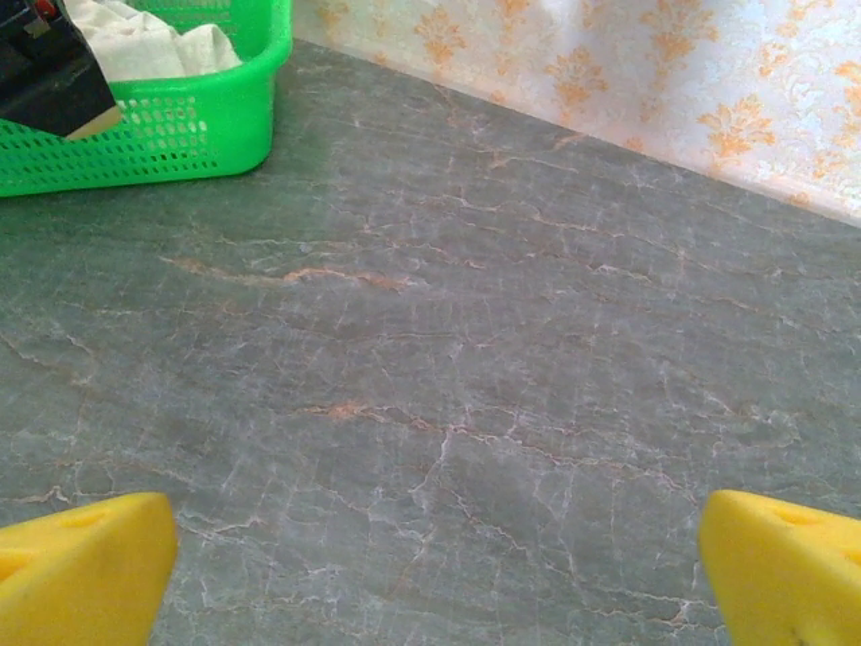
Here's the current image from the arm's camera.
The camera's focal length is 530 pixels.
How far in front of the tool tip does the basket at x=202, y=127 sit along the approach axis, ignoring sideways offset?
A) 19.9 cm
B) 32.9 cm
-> B) 32.9 cm
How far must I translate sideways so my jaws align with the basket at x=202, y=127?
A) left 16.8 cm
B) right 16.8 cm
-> A) left 16.8 cm
